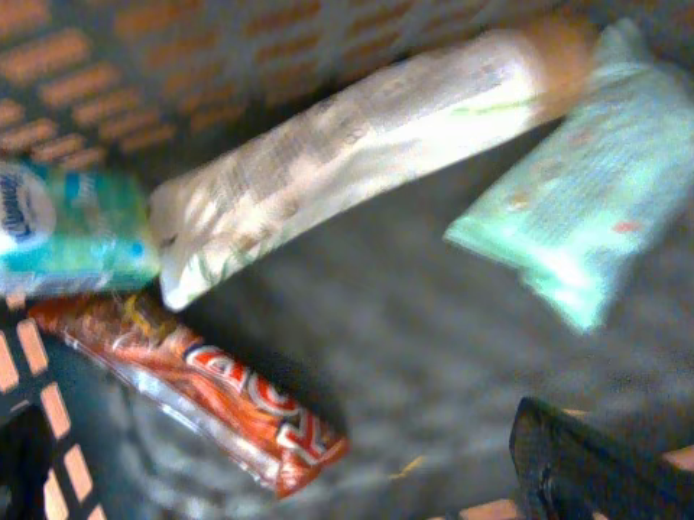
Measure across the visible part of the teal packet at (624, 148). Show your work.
Actual span ≈ 12.7 cm
Edges: (522, 279), (684, 73)
Apparent span = sqrt((684 - 522)^2 + (279 - 73)^2) = 262 px
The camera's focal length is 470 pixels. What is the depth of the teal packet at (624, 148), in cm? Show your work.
Depth = focal length * actual span / apparent span = 470 * 12.7 / 262 = 22.8 cm
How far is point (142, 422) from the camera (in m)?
0.270
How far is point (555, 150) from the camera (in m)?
0.222
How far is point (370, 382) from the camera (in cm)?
26.4
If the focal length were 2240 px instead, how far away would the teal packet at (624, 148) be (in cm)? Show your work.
Depth = focal length * actual span / apparent span = 2240 * 12.7 / 262 = 108.6 cm
